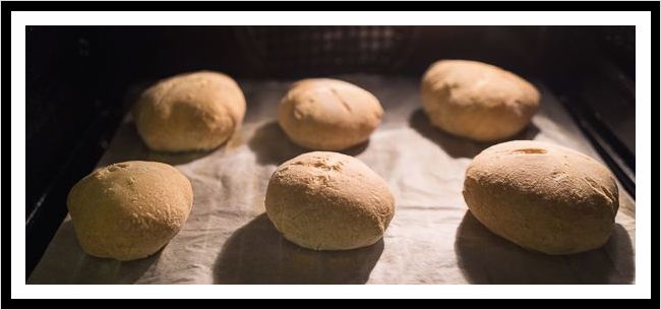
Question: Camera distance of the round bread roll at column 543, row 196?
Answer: About 51 cm.

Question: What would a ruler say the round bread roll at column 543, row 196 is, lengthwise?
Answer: About 10 cm.

